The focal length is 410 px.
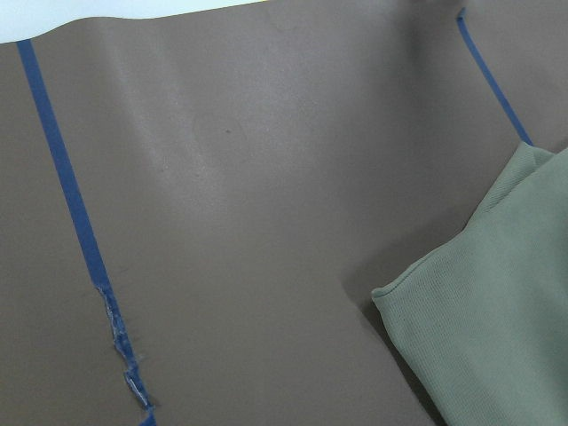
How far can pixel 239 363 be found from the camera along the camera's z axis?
276 millimetres

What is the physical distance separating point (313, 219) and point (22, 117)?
22.3 centimetres

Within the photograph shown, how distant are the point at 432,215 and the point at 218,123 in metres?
0.193

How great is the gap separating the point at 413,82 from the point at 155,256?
0.281 meters

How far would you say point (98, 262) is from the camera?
0.275 meters

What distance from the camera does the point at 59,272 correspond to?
26.8 cm

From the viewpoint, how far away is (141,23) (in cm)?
34.0

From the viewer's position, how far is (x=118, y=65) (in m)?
0.322

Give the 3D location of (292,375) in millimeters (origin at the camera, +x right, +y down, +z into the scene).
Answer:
(5, 109, 282)

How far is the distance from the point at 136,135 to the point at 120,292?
11.6 centimetres

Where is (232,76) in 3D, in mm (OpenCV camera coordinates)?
(-44, -116, 345)

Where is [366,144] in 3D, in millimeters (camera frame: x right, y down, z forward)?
(71, -61, 356)

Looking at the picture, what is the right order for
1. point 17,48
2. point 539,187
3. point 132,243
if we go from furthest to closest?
1. point 539,187
2. point 17,48
3. point 132,243

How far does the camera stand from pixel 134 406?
254 millimetres

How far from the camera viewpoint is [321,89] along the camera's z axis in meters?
0.363

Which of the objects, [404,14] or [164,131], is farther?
[404,14]

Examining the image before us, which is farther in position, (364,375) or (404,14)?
(404,14)

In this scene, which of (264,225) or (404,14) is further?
(404,14)

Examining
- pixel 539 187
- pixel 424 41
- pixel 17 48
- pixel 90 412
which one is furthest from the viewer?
pixel 424 41

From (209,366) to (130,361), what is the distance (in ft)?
0.161

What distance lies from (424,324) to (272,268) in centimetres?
12.3

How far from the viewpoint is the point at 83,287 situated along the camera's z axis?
268mm

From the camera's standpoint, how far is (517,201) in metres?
0.372
